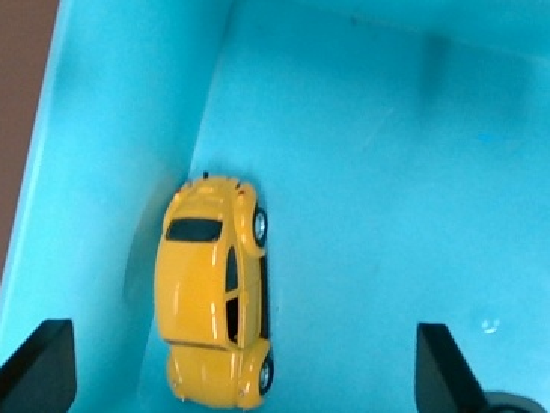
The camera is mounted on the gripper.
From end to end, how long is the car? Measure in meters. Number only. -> 0.105
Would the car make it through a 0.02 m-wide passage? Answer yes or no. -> no
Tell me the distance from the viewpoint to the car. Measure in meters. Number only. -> 0.249
